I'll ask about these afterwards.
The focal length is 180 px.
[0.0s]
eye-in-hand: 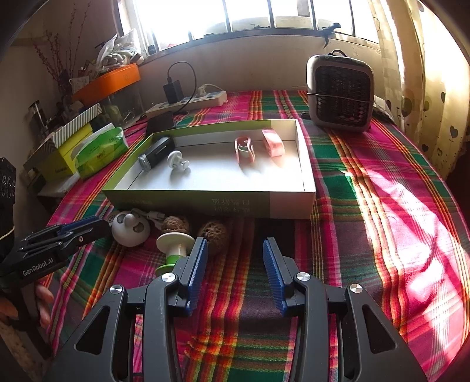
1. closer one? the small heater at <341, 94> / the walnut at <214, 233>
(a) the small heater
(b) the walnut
(b) the walnut
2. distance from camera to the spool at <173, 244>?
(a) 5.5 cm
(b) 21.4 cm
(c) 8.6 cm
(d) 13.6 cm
(d) 13.6 cm
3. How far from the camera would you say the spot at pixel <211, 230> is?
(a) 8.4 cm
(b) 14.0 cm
(b) 14.0 cm
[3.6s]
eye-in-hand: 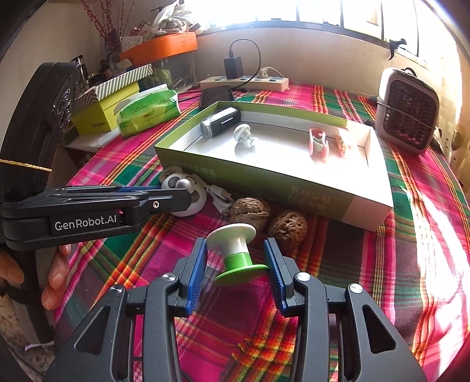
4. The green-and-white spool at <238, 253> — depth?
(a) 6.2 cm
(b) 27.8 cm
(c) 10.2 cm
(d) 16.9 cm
(c) 10.2 cm
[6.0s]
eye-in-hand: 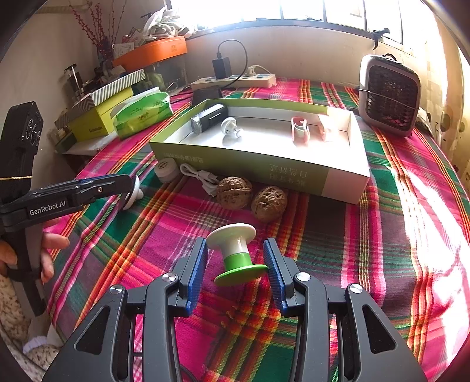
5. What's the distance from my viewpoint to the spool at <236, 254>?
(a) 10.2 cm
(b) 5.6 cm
(a) 10.2 cm
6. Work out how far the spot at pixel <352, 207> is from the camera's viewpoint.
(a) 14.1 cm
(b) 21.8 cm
(a) 14.1 cm
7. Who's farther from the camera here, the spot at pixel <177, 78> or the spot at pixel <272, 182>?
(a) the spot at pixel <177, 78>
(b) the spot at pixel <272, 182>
(a) the spot at pixel <177, 78>
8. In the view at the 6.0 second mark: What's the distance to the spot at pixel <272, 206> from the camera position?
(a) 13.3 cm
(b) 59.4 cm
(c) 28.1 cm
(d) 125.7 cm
(a) 13.3 cm
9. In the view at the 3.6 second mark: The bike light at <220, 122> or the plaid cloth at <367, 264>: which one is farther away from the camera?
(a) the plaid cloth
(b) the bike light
(b) the bike light
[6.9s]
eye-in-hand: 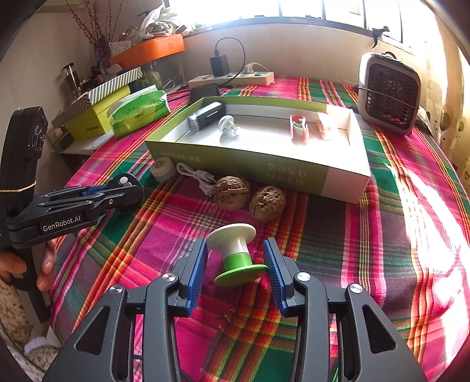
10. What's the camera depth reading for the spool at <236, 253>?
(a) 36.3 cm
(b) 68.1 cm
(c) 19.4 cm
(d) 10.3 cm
(d) 10.3 cm
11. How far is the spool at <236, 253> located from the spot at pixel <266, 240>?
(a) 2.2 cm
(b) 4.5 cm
(a) 2.2 cm
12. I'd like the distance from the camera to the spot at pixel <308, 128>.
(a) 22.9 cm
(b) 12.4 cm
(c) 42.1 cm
(a) 22.9 cm
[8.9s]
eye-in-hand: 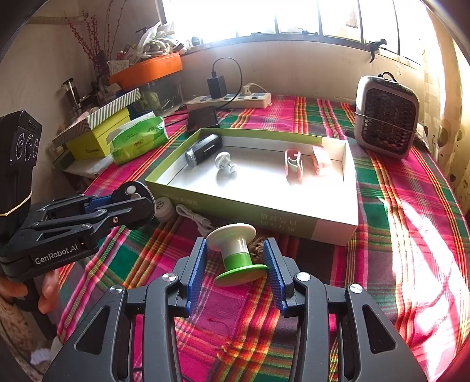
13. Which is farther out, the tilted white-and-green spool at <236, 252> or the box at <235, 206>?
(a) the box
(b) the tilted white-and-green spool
(a) the box
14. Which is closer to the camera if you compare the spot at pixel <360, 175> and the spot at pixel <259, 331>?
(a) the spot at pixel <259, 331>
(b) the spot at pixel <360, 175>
(a) the spot at pixel <259, 331>
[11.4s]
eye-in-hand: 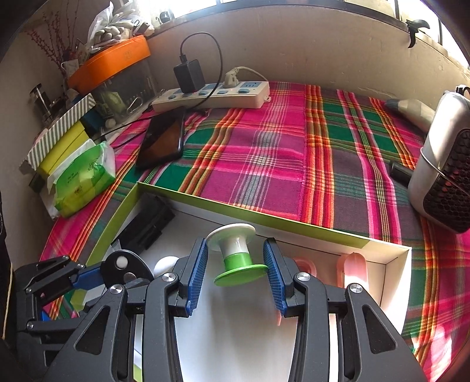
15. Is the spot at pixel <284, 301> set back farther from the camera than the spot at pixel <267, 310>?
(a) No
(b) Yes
(a) No
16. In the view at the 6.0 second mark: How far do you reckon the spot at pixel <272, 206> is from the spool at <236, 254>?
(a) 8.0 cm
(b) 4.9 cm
(b) 4.9 cm
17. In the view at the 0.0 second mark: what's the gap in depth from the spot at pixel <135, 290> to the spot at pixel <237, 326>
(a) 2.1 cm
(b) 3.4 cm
(b) 3.4 cm
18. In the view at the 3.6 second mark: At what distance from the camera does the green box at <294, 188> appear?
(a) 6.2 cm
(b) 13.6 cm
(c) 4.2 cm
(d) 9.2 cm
(b) 13.6 cm
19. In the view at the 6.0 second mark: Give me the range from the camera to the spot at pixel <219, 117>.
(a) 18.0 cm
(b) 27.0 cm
(b) 27.0 cm
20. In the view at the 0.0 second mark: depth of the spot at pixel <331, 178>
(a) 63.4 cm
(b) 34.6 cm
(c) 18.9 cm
(c) 18.9 cm
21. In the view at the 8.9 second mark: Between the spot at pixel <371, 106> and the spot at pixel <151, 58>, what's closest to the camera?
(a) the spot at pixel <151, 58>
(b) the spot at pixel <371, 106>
(b) the spot at pixel <371, 106>
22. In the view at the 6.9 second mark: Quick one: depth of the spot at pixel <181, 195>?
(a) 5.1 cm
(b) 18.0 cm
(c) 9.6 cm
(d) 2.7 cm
(b) 18.0 cm
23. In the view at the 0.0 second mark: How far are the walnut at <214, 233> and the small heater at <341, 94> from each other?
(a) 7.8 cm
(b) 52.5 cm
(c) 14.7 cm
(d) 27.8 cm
(d) 27.8 cm
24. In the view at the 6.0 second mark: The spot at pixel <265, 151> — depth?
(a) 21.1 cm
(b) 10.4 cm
(a) 21.1 cm
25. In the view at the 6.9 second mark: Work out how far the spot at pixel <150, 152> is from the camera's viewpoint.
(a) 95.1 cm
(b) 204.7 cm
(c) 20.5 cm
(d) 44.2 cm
(c) 20.5 cm
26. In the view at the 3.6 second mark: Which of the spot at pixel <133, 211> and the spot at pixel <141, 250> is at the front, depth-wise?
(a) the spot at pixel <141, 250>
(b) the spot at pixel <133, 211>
(b) the spot at pixel <133, 211>
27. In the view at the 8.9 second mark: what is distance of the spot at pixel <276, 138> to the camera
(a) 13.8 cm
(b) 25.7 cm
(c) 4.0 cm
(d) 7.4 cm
(b) 25.7 cm
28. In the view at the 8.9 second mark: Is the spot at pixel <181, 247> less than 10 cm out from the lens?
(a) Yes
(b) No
(b) No
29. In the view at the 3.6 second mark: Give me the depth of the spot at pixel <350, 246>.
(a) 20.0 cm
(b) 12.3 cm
(b) 12.3 cm
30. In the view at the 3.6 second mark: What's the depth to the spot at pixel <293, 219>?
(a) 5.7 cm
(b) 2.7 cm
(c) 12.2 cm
(c) 12.2 cm
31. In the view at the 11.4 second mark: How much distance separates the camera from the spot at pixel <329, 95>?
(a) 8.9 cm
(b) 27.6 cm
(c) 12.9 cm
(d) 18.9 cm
(b) 27.6 cm
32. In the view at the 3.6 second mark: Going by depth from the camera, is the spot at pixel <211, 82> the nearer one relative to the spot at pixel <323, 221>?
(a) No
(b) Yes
(a) No
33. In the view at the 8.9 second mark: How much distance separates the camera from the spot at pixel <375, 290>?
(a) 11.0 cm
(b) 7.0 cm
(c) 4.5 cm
(a) 11.0 cm
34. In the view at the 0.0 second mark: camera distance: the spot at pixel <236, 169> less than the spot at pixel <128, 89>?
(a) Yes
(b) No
(a) Yes
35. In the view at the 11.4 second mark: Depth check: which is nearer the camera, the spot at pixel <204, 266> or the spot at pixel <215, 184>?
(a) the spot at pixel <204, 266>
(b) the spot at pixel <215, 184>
(a) the spot at pixel <204, 266>
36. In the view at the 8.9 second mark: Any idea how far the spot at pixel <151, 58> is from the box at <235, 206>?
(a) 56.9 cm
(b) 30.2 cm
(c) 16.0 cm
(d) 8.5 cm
(a) 56.9 cm
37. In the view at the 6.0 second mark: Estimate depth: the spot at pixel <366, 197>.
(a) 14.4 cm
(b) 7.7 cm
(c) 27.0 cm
(a) 14.4 cm
